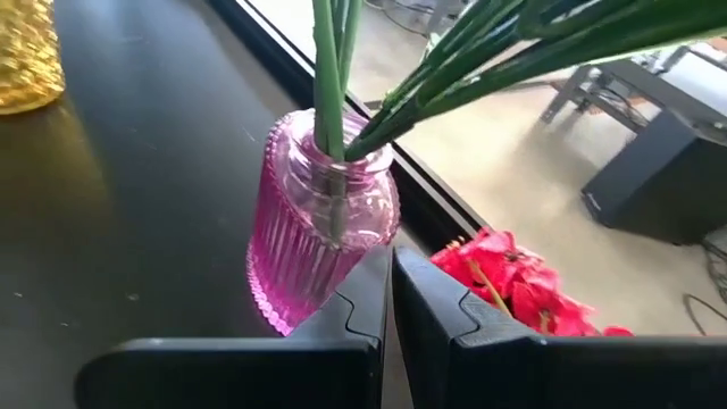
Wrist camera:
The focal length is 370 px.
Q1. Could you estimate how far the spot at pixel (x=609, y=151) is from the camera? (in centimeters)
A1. I'd say 246.5 cm.

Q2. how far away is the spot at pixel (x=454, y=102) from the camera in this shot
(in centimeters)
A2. Approximately 8.3 cm.

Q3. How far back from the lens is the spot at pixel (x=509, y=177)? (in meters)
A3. The spot at pixel (x=509, y=177) sits about 1.884 m away.

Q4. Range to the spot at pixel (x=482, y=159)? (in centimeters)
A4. Depth: 192.9 cm.

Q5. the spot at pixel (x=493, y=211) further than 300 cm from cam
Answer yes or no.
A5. no

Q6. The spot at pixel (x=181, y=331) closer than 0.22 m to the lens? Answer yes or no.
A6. yes

